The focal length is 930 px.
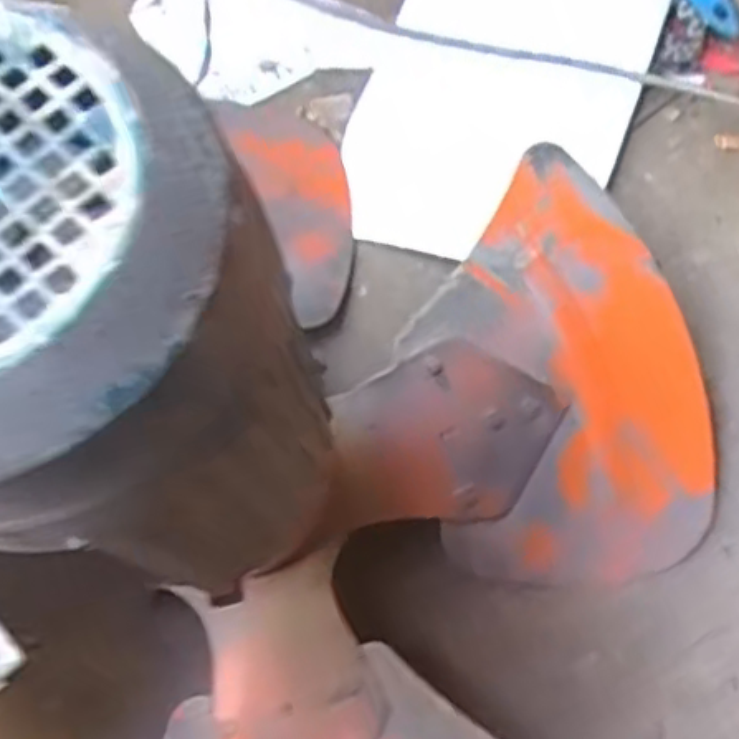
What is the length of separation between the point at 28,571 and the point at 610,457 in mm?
351

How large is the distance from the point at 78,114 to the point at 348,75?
0.487 metres

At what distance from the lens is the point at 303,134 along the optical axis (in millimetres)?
722

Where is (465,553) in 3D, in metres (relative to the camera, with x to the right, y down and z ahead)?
(0.062, 0.117, 0.580)

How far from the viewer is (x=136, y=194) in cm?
26.5

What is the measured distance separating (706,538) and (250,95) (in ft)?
1.581

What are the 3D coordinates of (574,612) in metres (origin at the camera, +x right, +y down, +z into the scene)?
(0.130, 0.155, 0.571)

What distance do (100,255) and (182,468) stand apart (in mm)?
80

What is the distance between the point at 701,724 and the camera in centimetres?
53.5

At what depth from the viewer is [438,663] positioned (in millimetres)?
570

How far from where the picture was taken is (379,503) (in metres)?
0.576

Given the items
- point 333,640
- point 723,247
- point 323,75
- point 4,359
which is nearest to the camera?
point 4,359

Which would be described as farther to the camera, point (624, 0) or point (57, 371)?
point (624, 0)

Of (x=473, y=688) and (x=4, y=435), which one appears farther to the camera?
(x=473, y=688)

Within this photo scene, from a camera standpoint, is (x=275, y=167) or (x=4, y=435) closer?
(x=4, y=435)

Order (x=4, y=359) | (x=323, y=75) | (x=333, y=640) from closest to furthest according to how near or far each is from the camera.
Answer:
(x=4, y=359), (x=333, y=640), (x=323, y=75)

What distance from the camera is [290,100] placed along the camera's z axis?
736 mm

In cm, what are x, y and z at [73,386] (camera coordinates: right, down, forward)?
(-7.6, 0.5, 25.5)

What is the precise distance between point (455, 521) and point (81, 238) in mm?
366

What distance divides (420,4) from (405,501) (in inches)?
16.22

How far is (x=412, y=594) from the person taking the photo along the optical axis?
0.573 metres

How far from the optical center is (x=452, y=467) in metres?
0.577

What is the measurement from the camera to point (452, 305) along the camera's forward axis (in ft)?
1.891
